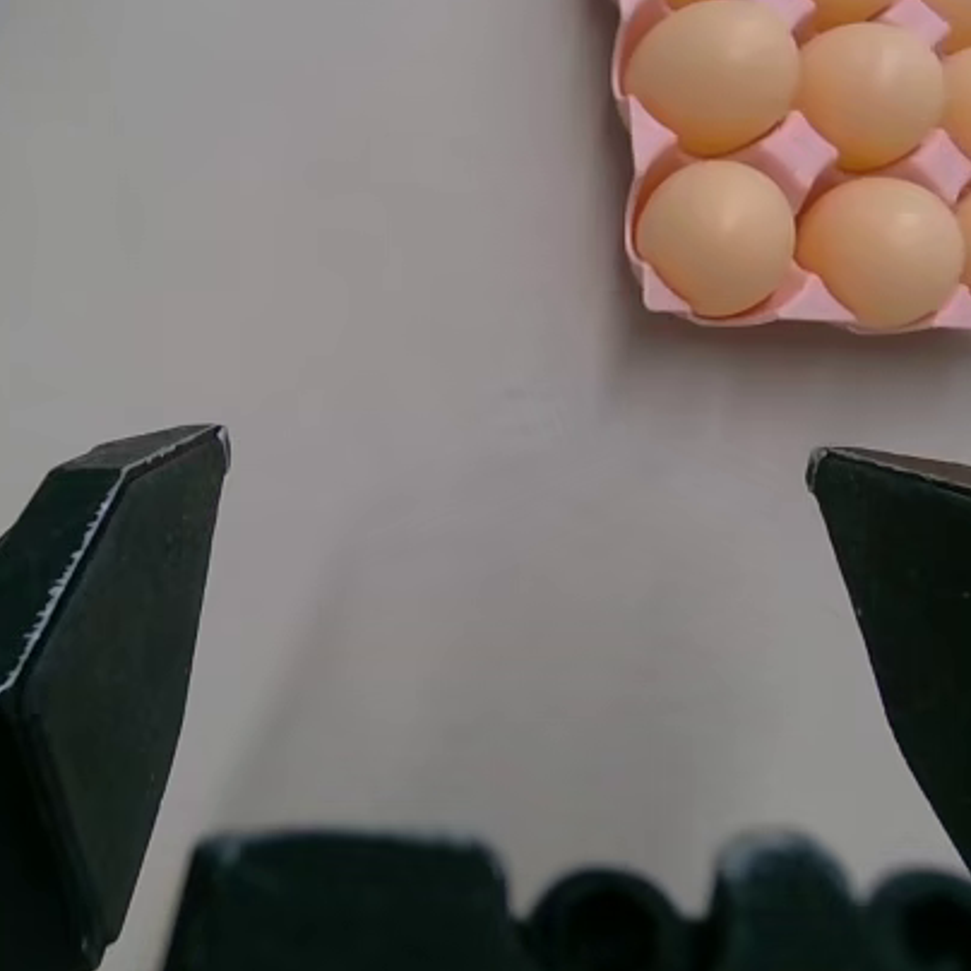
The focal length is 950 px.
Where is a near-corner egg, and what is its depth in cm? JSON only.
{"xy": [880, 239], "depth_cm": 23.4}
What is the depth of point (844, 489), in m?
0.10
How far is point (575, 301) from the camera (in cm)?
25.2
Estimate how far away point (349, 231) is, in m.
0.24
